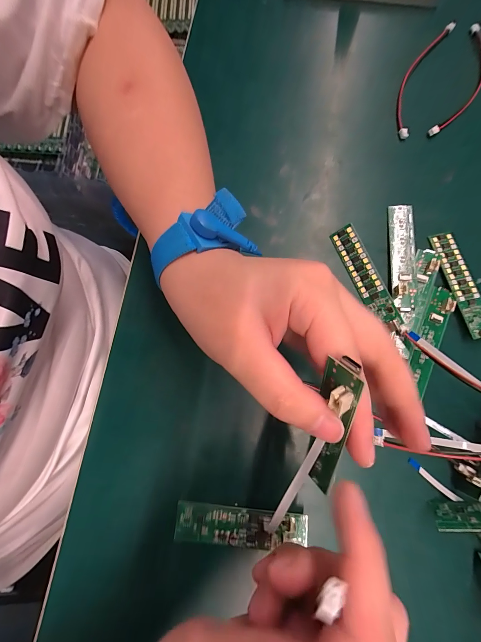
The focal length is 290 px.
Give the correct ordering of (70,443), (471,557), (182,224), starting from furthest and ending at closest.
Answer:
(70,443)
(471,557)
(182,224)

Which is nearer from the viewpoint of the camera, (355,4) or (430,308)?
(430,308)

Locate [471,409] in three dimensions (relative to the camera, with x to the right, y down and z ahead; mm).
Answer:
(161, 61, 200)

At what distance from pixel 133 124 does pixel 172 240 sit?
0.290 ft

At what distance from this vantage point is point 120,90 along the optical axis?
17.7 centimetres

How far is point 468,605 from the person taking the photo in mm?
181

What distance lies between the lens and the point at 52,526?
0.29 meters

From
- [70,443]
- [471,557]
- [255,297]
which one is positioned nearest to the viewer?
[255,297]

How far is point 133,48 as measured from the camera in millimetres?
185

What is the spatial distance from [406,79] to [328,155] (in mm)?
103

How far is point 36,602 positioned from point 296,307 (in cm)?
100.6

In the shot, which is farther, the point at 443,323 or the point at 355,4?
the point at 355,4

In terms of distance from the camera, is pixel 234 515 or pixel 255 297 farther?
pixel 234 515

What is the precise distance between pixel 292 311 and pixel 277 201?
153mm

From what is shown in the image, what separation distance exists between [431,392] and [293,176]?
0.20 meters

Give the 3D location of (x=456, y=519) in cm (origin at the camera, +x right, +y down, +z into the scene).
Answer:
(13.0, 11.9, 17.2)

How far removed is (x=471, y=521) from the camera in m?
0.17

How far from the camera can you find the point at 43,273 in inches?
6.71

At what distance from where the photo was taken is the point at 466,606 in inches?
7.13

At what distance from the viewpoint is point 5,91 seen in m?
0.18

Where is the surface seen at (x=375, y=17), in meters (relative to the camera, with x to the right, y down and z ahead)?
(0.129, -0.288, 0.273)

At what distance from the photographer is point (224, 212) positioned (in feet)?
0.51

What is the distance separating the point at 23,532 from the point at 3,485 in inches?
3.73
